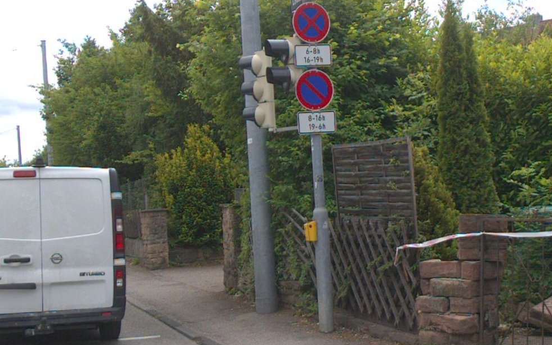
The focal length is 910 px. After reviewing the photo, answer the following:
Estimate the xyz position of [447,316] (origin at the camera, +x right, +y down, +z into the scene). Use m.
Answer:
(1.53, 1.22, 8.04)

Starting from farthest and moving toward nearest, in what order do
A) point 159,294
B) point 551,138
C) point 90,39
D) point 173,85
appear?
1. point 90,39
2. point 173,85
3. point 159,294
4. point 551,138

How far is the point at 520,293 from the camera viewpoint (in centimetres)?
942

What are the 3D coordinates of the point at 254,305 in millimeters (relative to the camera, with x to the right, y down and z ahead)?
(-286, 1688, 12020)

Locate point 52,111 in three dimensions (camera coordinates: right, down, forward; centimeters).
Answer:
(-792, -206, 3239)

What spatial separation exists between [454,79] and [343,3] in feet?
9.40

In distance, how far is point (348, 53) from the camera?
12137 millimetres

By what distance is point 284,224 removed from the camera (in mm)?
11451

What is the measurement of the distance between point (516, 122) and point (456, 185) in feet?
6.70

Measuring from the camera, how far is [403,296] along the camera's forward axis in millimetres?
8756

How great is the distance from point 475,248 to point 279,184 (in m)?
4.79

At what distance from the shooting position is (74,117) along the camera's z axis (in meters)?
29.4

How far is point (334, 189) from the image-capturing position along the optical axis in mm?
11440

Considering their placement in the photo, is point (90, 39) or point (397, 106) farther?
point (90, 39)

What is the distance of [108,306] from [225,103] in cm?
427

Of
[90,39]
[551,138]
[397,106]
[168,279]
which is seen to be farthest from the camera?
[90,39]

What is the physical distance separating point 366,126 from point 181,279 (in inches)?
247

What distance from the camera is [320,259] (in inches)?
394

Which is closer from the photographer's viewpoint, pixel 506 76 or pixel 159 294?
pixel 506 76

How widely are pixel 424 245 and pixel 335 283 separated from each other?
1.89 m

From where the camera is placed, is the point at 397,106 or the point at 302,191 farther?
the point at 302,191

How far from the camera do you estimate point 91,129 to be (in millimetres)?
27524

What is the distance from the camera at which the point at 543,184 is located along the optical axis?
1120 centimetres
